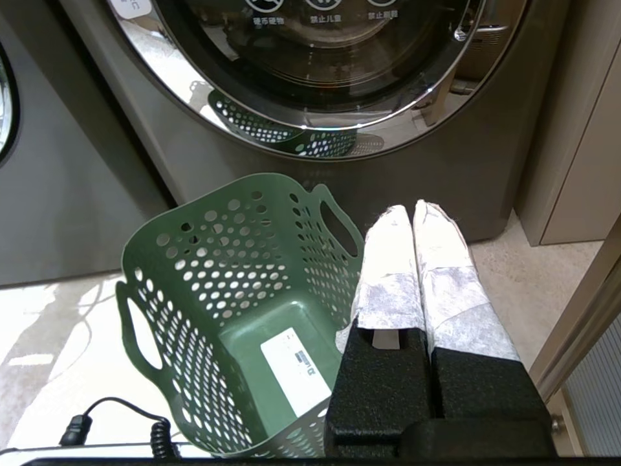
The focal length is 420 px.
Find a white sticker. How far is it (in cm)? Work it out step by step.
Location: (297, 371)
Opposite edges: (277, 381), (313, 361)
Size in pixels = sqrt((313 - 277)^2 + (381 - 361)^2) = 41 px
Actual size: about 6.9 cm
Distance = focal length * actual size / size in pixels = 420 * 6.9 / 41 = 70.7 cm
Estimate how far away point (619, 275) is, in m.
0.41
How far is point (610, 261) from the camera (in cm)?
42.3
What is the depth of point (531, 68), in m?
0.59
